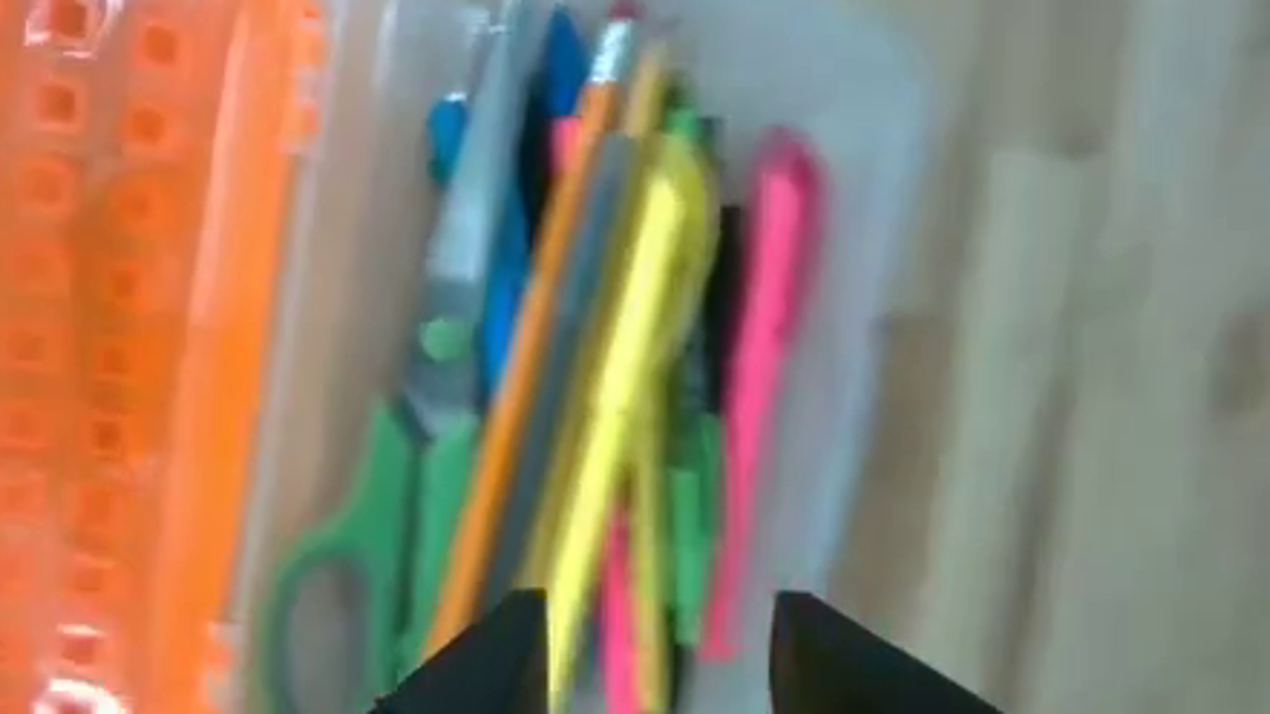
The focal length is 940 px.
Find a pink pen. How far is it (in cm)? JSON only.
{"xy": [790, 179], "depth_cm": 22.5}
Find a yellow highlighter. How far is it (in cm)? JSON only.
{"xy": [675, 214], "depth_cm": 20.7}
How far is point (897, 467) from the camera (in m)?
0.265
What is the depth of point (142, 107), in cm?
19.5
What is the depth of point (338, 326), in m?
0.213
